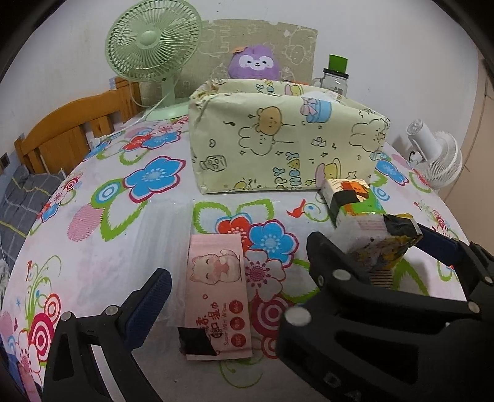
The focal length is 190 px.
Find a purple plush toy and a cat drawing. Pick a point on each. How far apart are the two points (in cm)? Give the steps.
Purple plush toy: at (255, 63), depth: about 37.5 cm
Cat drawing: at (215, 269), depth: about 13.4 cm
Offset in the image plane: about 43.3 cm
Depth offset = 37.5 - 13.4 = 24.1 cm
Total distance = sqrt(offset in the image plane^2 + depth offset^2) = sqrt(43.3^2 + 24.1^2) = 49.6 cm
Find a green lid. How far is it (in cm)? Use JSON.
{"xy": [338, 63], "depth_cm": 33.6}
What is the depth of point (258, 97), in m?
0.121
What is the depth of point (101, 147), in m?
0.297
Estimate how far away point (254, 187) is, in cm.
18.8
